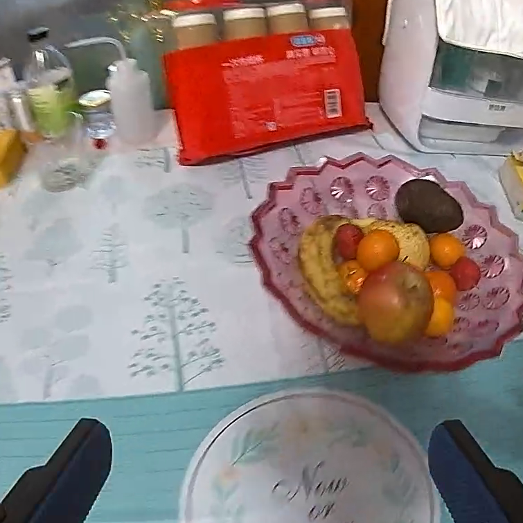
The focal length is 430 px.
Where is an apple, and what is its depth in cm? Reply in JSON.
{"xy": [396, 297], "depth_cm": 32.0}
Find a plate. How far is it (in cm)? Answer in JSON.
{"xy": [354, 188], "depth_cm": 46.2}
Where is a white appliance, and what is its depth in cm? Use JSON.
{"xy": [476, 47], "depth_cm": 41.1}
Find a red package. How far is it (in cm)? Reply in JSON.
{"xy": [238, 97], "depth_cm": 49.5}
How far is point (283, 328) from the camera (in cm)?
40.0
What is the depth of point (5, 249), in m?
0.457
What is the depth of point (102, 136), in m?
0.593
